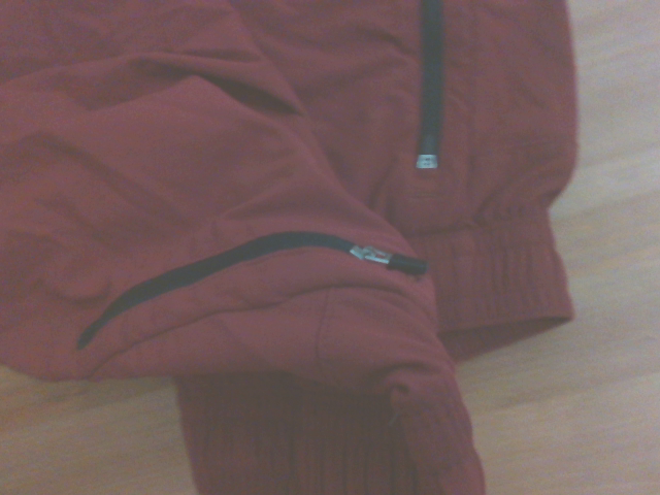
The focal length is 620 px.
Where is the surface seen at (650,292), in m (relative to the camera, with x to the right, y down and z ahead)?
(0.134, 0.016, 0.262)

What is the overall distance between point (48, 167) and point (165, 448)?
13.7 cm

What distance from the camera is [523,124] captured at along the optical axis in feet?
0.913

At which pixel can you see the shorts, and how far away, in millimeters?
[206,156], 262 millimeters

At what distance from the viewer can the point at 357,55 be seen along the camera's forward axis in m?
0.294

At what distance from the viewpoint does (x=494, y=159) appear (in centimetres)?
27.7

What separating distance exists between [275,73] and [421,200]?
0.089m

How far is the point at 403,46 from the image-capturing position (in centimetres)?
29.2

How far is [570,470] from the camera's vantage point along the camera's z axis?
26.1cm

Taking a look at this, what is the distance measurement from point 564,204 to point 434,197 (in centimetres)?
5.6

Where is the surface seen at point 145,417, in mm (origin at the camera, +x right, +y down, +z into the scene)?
(-85, 76, 295)

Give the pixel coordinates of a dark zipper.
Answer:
[243,254]

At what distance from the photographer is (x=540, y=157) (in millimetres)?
274

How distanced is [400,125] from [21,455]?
239 mm

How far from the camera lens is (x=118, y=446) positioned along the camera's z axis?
0.295 metres

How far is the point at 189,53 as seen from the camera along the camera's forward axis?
0.971 feet
